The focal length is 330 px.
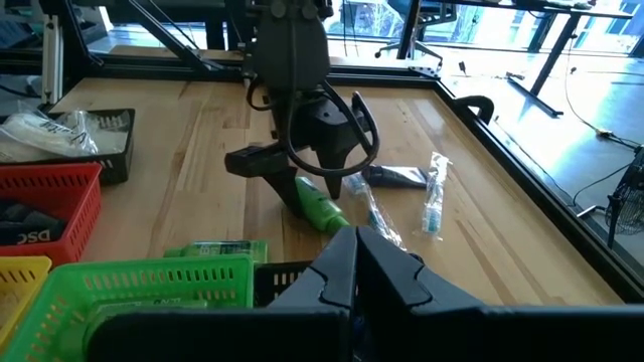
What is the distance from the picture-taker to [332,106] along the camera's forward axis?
33.1cm

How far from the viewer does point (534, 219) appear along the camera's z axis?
43.4 cm

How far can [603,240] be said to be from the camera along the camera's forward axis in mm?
395

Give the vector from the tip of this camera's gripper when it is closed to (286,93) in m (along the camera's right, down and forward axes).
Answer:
(-0.048, -0.096, 0.178)

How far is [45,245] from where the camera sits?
10.40 inches

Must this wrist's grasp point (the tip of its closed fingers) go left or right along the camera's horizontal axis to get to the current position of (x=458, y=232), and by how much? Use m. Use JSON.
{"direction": "right", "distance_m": 0.149}

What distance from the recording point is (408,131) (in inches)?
22.99

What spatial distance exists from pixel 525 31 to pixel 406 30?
6.159 feet

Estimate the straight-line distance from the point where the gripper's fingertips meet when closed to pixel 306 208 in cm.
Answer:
26.8

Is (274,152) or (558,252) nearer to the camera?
(274,152)

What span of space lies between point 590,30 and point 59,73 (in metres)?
4.640

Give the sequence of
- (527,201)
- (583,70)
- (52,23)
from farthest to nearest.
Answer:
(583,70)
(52,23)
(527,201)

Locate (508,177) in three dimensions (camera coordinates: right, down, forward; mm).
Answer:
(281, -4, 505)

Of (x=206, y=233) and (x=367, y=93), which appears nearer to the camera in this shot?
(x=206, y=233)

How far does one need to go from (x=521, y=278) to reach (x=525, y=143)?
233.0cm

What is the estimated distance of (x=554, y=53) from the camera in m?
2.736

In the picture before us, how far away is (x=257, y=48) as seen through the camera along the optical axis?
0.261 metres

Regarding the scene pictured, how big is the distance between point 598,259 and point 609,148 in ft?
8.755

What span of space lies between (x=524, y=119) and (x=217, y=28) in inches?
99.34

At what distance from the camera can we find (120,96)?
0.569m

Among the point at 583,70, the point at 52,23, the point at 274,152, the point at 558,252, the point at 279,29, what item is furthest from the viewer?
the point at 583,70

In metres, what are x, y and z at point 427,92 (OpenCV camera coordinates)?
(0.221, -0.198, 0.729)

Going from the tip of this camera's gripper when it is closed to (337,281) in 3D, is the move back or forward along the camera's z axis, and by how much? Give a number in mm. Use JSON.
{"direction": "back", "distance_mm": 42}

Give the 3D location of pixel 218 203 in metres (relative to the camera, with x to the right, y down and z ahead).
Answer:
(-0.134, 0.028, 0.395)

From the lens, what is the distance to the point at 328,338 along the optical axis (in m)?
0.034

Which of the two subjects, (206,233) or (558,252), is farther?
(558,252)

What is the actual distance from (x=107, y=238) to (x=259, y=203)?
0.536 feet
